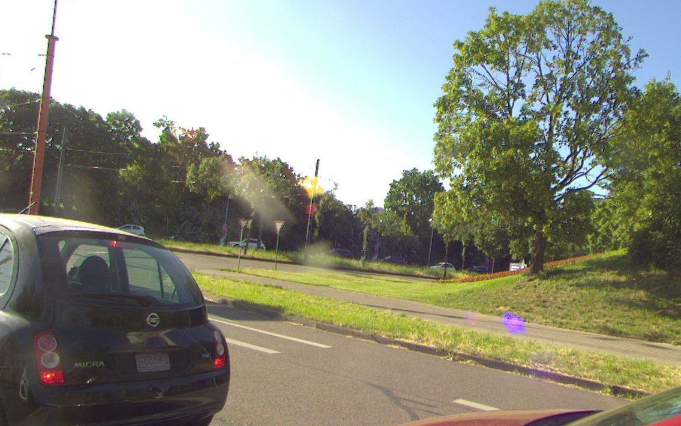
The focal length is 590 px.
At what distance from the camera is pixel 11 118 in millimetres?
67517

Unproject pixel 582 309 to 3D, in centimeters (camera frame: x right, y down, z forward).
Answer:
(781, 297, 1833)

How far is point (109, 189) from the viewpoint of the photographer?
68831mm

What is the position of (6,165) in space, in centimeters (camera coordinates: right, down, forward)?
(-3894, -510, 7357)

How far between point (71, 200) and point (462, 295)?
2232 inches

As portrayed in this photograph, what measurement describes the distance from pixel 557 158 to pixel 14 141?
6347 centimetres

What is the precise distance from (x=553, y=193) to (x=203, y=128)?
218ft

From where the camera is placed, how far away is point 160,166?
75.9m

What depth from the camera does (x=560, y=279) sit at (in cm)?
2255

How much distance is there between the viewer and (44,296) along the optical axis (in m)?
3.64

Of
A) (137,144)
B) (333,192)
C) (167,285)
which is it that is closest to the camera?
(167,285)

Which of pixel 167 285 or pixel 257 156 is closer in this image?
pixel 167 285

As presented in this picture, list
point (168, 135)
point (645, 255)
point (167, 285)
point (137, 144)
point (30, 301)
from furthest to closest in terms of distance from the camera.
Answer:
point (137, 144) → point (168, 135) → point (645, 255) → point (167, 285) → point (30, 301)

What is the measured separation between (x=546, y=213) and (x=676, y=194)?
19.1ft

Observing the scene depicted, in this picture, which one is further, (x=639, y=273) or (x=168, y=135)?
(x=168, y=135)

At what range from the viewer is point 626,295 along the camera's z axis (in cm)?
1869

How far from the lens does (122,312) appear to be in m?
3.84

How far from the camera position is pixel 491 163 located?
19613 millimetres

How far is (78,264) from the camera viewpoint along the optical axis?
4.59 meters

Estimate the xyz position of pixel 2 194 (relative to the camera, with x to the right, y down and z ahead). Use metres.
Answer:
(-37.50, -1.78, 69.87)

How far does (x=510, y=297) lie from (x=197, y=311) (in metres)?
19.2

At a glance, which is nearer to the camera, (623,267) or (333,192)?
(623,267)

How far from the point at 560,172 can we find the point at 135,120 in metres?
67.1
